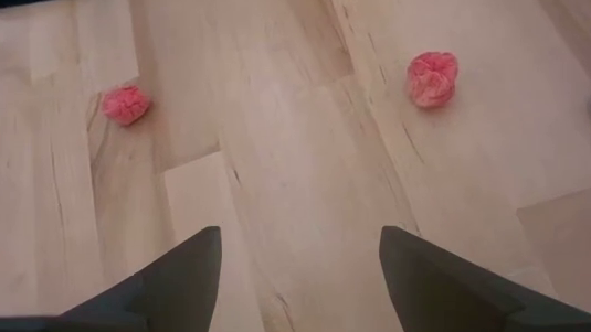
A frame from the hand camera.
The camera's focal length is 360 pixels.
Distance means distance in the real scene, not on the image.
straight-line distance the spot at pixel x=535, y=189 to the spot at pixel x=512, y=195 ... 1 cm
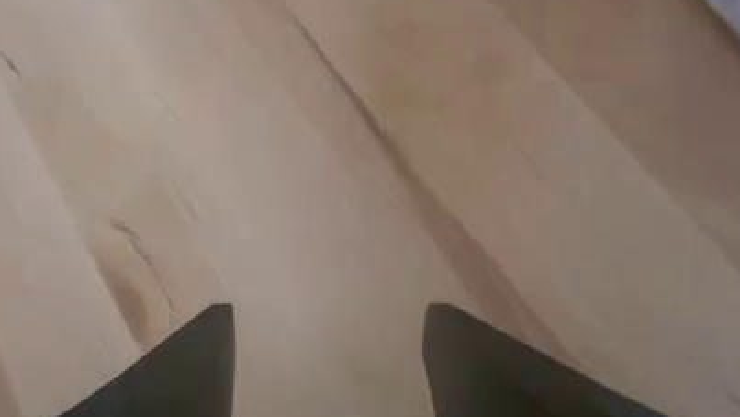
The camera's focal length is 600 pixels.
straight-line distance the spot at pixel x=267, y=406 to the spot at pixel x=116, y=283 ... 6 cm
